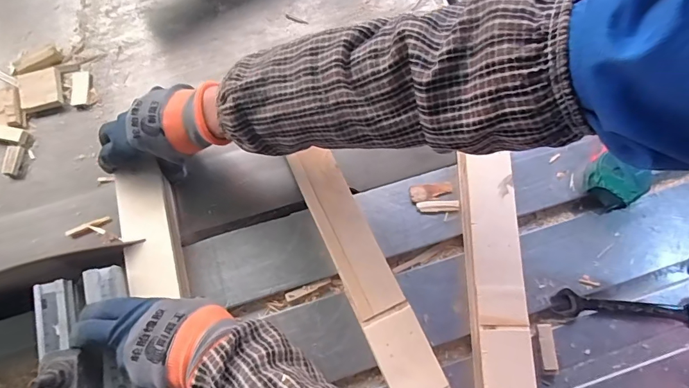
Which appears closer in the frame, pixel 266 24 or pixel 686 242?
pixel 686 242

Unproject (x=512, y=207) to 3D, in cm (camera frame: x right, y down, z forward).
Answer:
(19.2, 1.5, 46.0)

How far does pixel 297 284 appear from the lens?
46.4 cm

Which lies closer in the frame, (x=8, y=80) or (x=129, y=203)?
(x=129, y=203)

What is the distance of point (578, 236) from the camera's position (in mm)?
482

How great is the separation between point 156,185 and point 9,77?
284 mm

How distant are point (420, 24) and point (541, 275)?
1.086 feet

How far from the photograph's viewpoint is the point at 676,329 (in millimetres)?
455

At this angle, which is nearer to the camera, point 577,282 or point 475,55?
point 475,55

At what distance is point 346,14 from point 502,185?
0.32 m

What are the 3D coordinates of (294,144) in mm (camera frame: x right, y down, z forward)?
(-45, -45, 368)

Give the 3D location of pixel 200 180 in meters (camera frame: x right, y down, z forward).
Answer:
(-0.183, -0.017, 0.512)

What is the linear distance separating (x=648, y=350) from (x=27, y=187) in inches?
29.90

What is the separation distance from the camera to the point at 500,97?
10.23 inches

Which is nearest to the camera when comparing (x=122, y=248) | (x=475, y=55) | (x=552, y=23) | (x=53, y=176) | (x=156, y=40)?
(x=552, y=23)

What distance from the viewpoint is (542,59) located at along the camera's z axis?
0.24 metres

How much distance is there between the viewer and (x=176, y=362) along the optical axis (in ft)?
1.11

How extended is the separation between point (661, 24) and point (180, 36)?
0.55 m

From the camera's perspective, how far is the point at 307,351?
439 mm

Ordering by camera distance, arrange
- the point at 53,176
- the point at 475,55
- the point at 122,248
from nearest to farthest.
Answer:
1. the point at 475,55
2. the point at 122,248
3. the point at 53,176

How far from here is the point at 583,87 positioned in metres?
0.24

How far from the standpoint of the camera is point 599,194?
0.50 metres

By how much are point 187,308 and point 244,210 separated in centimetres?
15.4
